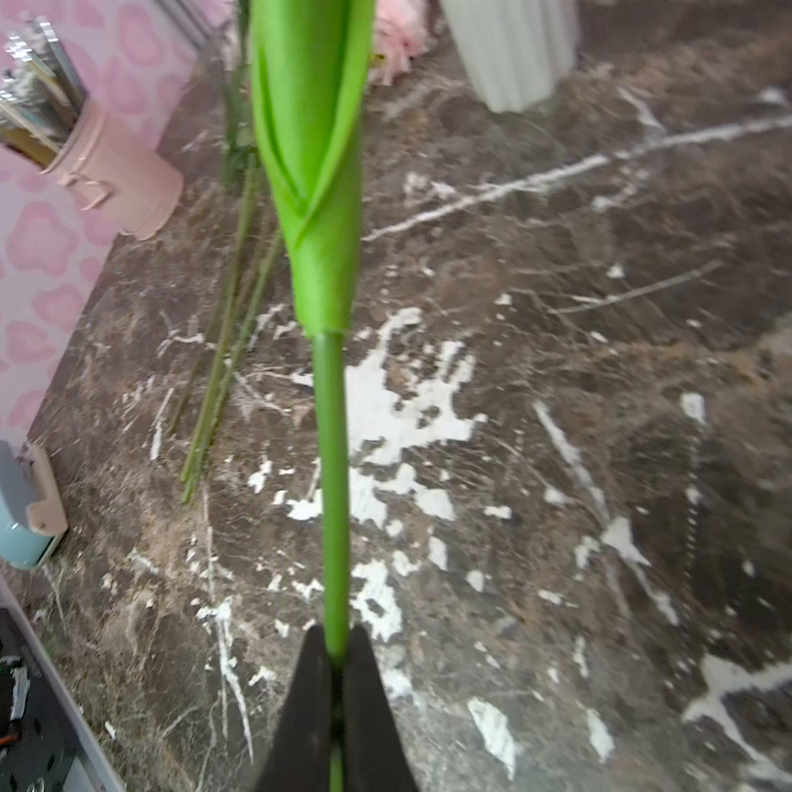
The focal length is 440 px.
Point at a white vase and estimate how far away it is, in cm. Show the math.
Location: (515, 37)
Edge pixels: (461, 56), (575, 56)
Span in pixels = 575 - 461 = 114 px
Actual span ~ 6.4 cm
Distance from the camera = focal length * actual span / span in pixels = 440 * 6.4 / 114 = 24.7 cm
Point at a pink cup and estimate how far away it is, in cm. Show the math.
Location: (119, 179)
Edge pixels: (83, 210), (141, 142)
Span in pixels = sqrt((141 - 83)**2 + (210 - 142)**2) = 89 px
Actual span ~ 9.3 cm
Distance from the camera = focal length * actual span / span in pixels = 440 * 9.3 / 89 = 46.0 cm
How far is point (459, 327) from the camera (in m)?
0.248
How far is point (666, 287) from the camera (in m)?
0.195
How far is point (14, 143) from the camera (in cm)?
41.3
